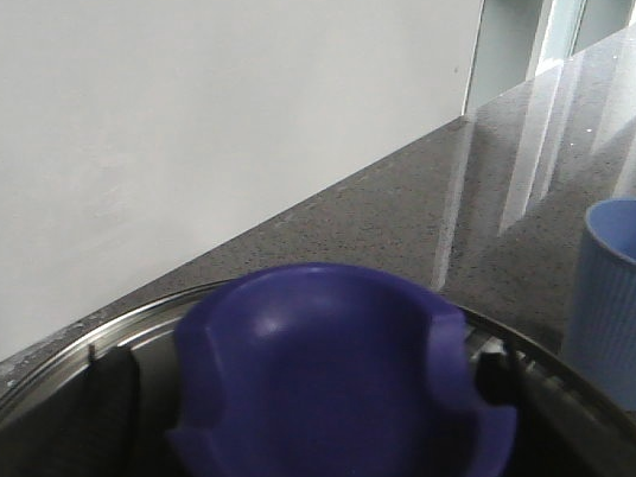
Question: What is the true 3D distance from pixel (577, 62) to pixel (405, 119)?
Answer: The distance is about 49.3 centimetres.

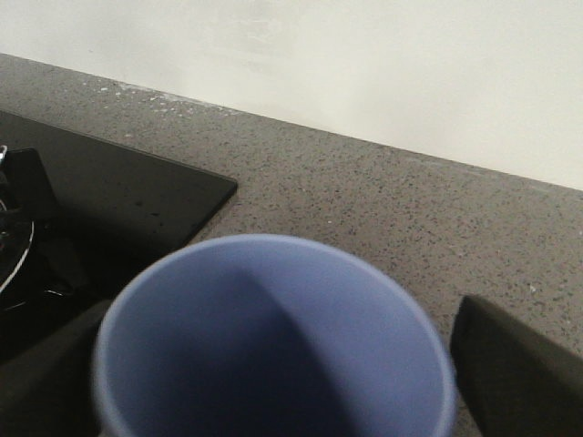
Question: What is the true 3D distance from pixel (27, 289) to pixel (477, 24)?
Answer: The distance is about 31.5 centimetres.

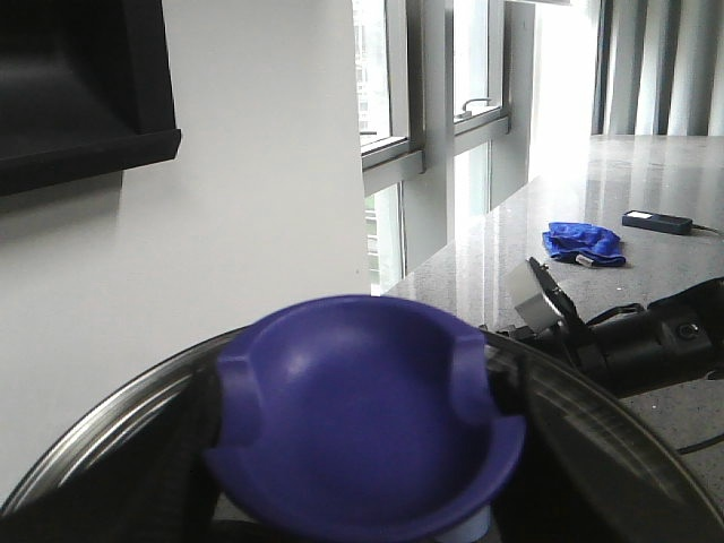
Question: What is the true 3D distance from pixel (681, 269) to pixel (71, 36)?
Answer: The distance is about 90.5 centimetres.

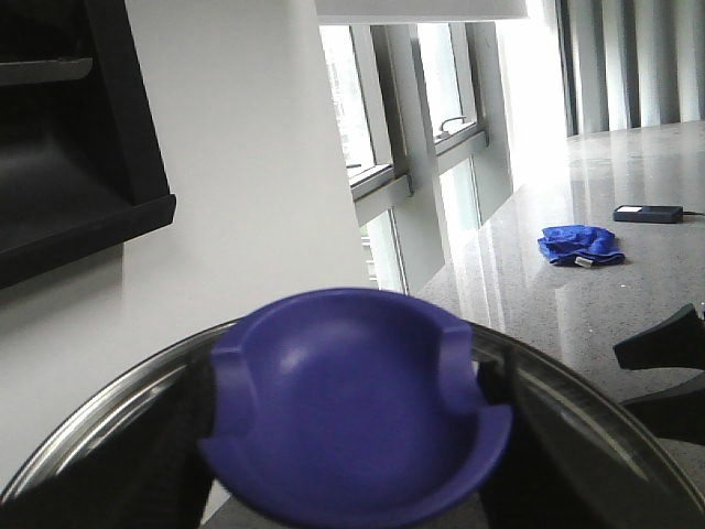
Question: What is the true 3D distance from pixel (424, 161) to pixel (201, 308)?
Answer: The distance is about 120.2 centimetres.

